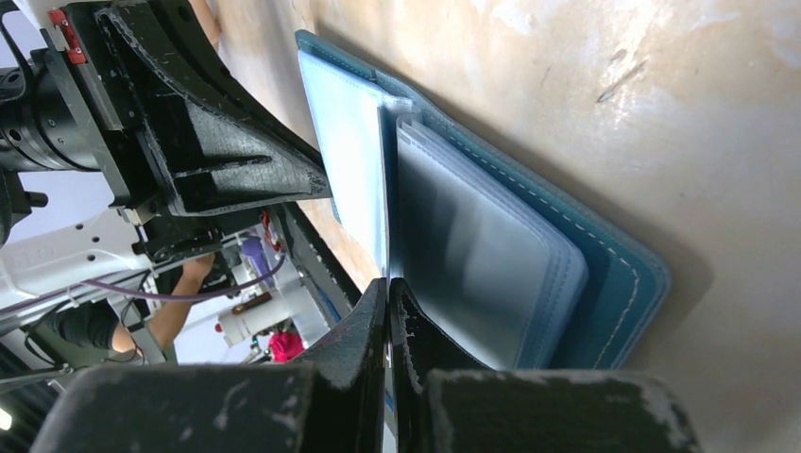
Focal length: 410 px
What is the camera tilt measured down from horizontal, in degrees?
22

